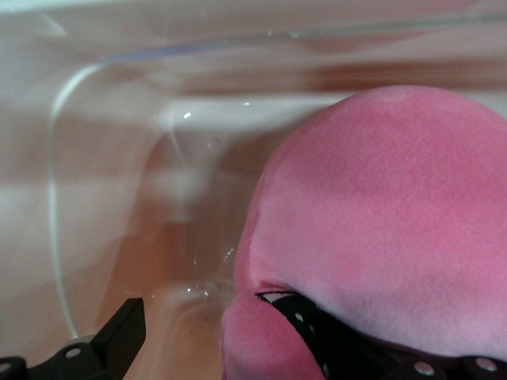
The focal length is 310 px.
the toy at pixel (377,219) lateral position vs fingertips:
Right by 6 centimeters
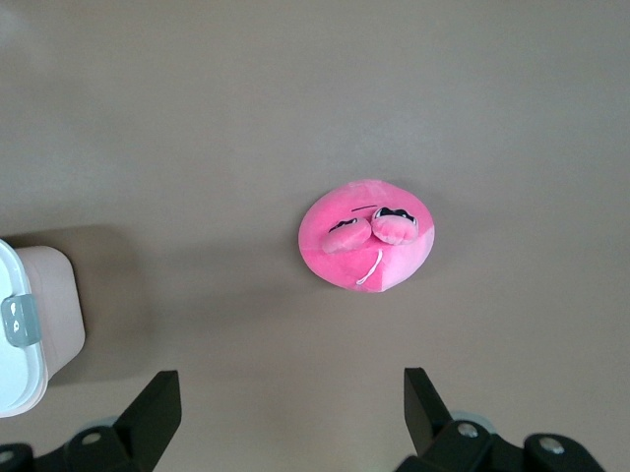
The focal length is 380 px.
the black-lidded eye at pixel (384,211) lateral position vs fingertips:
Right by 9 centimeters
